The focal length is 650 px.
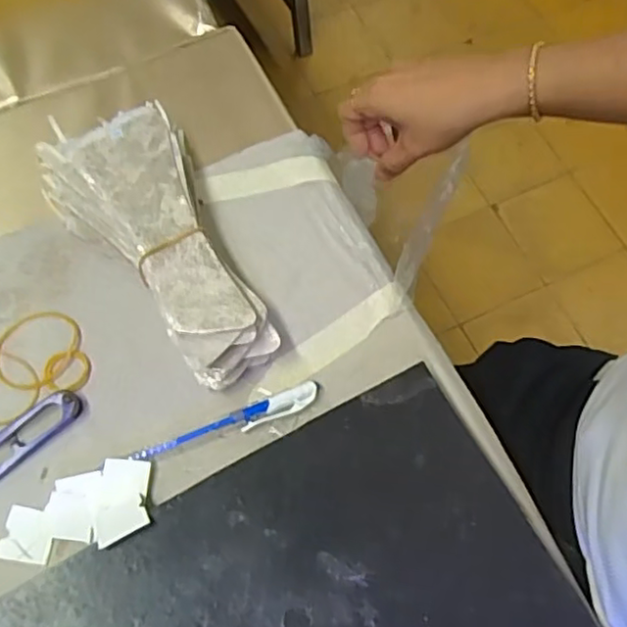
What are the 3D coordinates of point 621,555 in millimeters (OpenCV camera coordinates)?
(154, 121, 315)

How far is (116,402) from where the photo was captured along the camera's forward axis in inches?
14.53

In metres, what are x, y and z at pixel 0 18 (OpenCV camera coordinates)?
(-0.227, -0.214, 0.485)

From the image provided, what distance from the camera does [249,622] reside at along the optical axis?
12.02 inches

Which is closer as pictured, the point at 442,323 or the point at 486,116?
the point at 486,116

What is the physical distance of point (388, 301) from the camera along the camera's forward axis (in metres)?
0.401

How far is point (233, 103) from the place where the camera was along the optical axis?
45.9 centimetres

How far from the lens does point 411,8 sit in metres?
1.497

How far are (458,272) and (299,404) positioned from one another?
0.979 m

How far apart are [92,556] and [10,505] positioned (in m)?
0.062

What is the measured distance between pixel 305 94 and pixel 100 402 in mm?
1203

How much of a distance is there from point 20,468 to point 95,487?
4.4cm

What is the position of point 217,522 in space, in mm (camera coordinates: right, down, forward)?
(-49, 106, 323)

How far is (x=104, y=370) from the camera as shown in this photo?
0.377 metres

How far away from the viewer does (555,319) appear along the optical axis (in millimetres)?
1204

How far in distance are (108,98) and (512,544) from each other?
38.8 centimetres

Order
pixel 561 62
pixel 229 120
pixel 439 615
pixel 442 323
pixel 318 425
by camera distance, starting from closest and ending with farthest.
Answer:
pixel 439 615
pixel 318 425
pixel 561 62
pixel 229 120
pixel 442 323

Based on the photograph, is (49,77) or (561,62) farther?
(49,77)

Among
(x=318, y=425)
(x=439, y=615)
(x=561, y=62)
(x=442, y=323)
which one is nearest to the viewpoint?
(x=439, y=615)

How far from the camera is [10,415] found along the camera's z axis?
361 millimetres

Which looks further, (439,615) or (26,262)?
(26,262)

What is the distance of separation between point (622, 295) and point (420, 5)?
793 mm

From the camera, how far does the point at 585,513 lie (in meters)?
0.352
